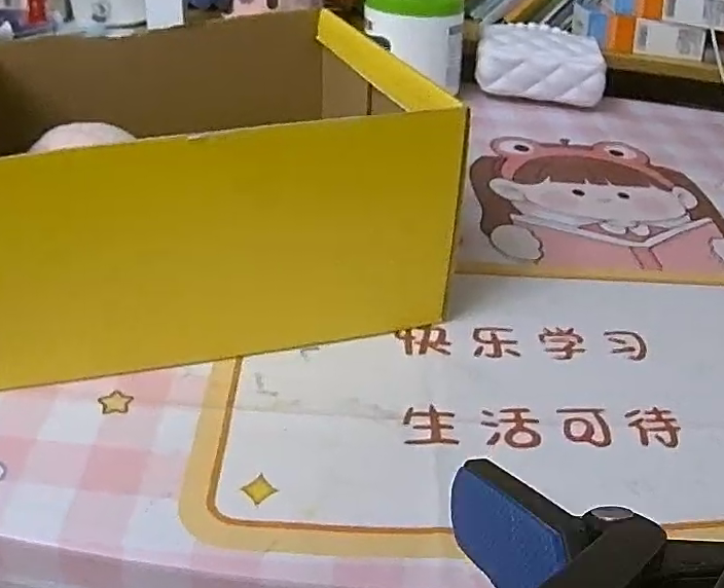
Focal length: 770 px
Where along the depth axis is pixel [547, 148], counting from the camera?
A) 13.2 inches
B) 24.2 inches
B

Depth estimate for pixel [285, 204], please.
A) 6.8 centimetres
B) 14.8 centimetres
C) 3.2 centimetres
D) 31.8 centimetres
D

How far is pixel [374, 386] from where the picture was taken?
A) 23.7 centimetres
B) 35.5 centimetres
B

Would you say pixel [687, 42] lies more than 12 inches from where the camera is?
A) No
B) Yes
B

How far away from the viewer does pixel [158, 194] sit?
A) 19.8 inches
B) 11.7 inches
B

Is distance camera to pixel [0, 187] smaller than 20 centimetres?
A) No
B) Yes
A

